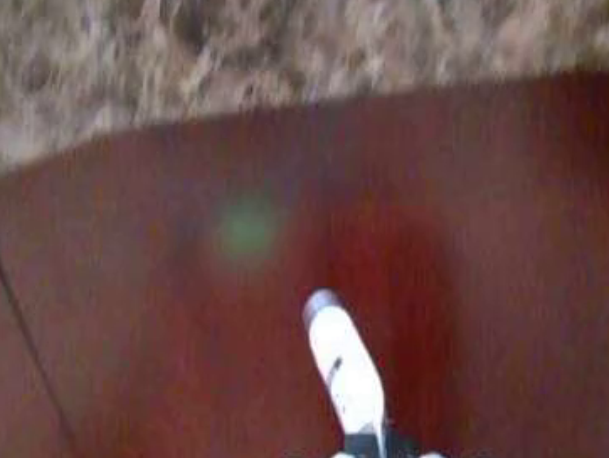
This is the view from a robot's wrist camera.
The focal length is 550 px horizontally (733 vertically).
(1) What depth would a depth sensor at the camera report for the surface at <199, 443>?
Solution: 57.9 cm
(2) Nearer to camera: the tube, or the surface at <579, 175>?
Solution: the tube
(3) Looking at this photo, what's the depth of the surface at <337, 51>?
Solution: 36.1 cm
